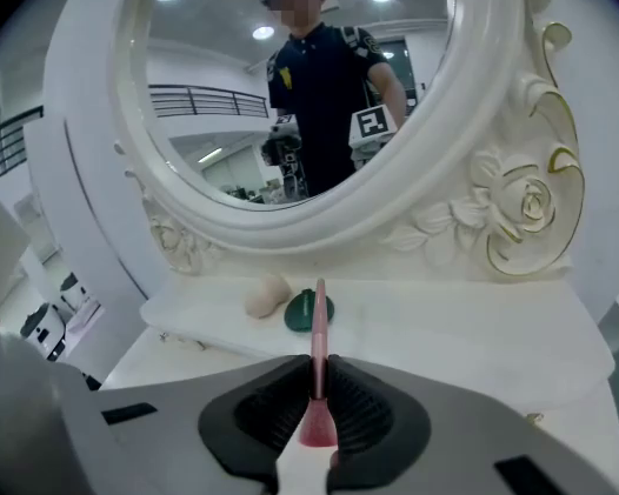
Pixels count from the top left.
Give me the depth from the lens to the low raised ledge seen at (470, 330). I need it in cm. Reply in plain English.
About 11.0 cm from the camera.
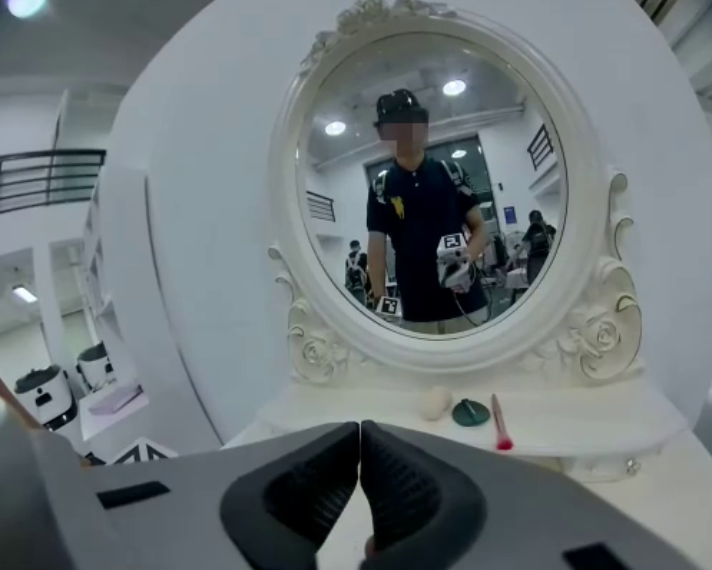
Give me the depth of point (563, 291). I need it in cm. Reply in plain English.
About 22.8 cm from the camera.
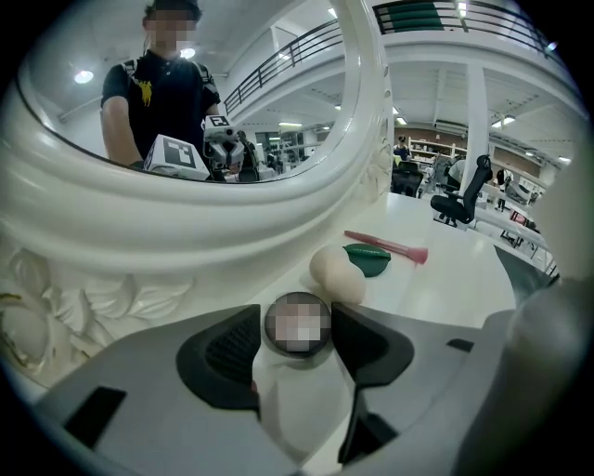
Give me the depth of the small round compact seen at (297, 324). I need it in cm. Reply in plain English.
About 8.3 cm from the camera.
